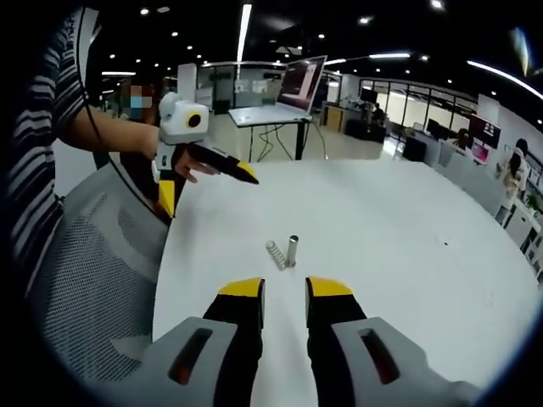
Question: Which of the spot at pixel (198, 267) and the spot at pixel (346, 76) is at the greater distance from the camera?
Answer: The spot at pixel (346, 76).

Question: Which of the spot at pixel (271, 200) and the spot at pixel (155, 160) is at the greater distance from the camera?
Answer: The spot at pixel (271, 200).

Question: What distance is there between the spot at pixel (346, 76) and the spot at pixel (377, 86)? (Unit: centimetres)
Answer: 113 cm.

